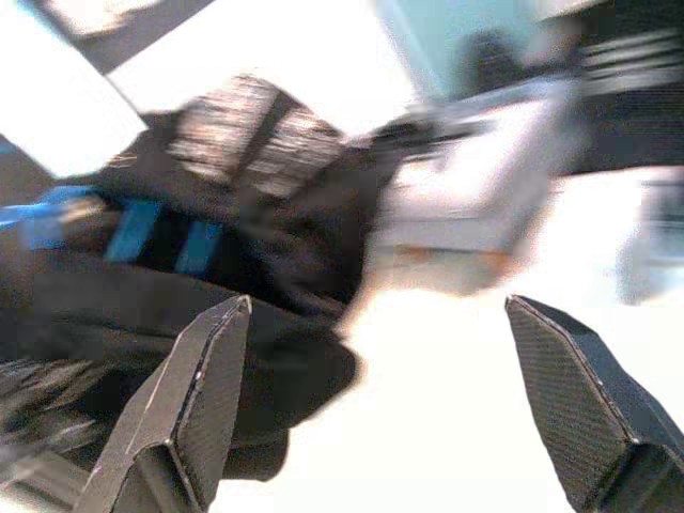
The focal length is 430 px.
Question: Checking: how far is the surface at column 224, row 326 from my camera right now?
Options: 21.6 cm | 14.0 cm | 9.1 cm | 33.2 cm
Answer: 9.1 cm

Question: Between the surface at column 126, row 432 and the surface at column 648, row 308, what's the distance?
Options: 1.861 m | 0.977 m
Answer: 0.977 m

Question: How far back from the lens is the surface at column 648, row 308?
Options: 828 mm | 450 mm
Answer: 828 mm

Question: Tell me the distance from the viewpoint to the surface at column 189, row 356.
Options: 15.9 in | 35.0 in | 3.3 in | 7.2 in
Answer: 3.3 in

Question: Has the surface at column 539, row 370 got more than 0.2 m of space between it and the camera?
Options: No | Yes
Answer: No

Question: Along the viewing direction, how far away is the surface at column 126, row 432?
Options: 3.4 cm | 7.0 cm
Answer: 7.0 cm

